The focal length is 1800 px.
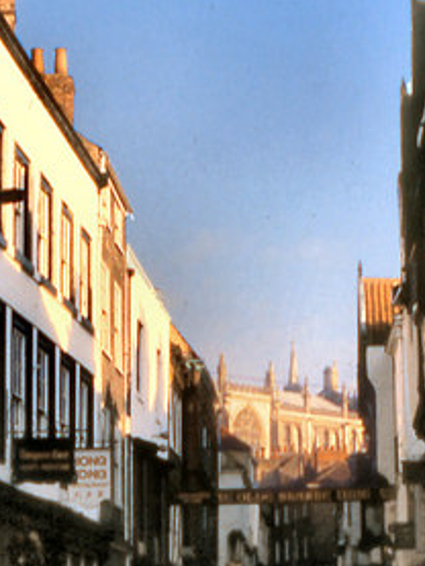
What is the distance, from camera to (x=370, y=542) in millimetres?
56086

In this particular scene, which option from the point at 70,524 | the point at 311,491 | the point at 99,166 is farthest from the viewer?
the point at 311,491

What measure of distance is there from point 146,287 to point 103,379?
907 centimetres

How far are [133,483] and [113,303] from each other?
542 cm

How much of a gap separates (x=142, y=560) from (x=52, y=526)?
43.6ft

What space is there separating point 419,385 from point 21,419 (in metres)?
8.78

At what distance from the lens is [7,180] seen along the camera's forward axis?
26723 mm

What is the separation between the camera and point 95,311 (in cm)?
3547

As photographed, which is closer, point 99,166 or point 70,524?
point 70,524

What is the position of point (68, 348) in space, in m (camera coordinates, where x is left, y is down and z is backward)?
(2.55, 1.16, -31.95)

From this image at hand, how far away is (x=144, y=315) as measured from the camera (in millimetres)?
45349

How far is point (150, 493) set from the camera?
4513 cm

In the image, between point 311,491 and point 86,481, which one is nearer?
point 86,481

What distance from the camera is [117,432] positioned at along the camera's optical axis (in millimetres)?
38919

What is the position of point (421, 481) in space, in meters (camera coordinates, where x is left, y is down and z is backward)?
(-3.79, 3.58, -32.94)

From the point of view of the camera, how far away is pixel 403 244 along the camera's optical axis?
4184 cm

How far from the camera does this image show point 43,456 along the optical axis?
2463cm

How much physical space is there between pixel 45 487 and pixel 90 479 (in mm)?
2762

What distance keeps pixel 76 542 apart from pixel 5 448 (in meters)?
5.84

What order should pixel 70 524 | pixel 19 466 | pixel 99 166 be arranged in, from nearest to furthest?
pixel 19 466
pixel 70 524
pixel 99 166

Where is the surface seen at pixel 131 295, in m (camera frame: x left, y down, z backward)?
(1.89, 0.29, -42.16)

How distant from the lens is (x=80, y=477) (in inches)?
1038

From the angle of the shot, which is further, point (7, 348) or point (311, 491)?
point (311, 491)
